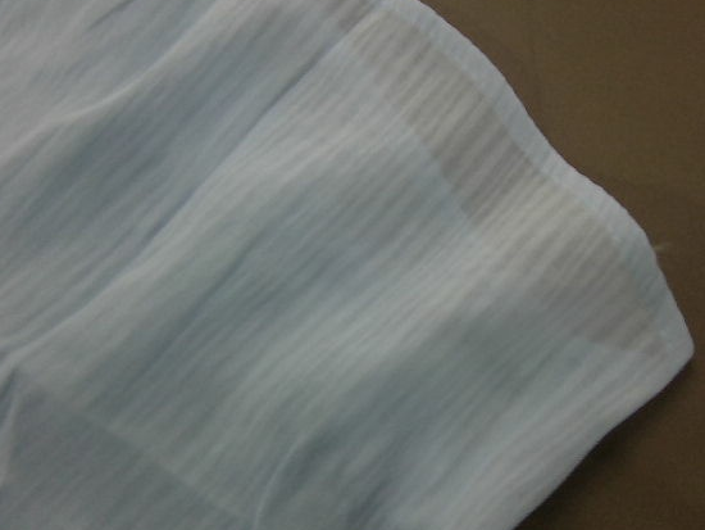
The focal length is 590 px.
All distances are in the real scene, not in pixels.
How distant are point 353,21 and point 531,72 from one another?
0.06 m

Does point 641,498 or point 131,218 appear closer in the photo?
point 641,498

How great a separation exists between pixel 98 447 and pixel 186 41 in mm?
122

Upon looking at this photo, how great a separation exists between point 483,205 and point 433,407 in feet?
0.18

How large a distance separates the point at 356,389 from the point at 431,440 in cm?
2.3

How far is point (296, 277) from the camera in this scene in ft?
0.55

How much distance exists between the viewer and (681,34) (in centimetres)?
16.5

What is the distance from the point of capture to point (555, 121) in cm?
16.5

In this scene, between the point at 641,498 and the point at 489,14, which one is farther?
the point at 489,14

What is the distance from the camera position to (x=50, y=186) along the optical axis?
0.18 metres

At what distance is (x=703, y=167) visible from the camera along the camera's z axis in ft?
0.52

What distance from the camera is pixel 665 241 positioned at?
0.15m

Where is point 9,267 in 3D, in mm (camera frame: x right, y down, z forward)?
(-101, 1, 176)

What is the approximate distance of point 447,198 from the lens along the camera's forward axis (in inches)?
6.49

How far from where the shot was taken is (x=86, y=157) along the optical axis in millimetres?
180

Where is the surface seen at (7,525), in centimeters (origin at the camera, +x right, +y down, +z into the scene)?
(-9.3, 7.0, 16.1)

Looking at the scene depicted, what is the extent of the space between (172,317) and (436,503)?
86 millimetres

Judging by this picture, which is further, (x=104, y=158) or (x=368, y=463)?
(x=104, y=158)

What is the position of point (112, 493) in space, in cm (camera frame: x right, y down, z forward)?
(-6.4, 6.1, 15.9)

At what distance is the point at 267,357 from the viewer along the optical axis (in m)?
0.16

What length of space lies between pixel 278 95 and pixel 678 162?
0.11 metres
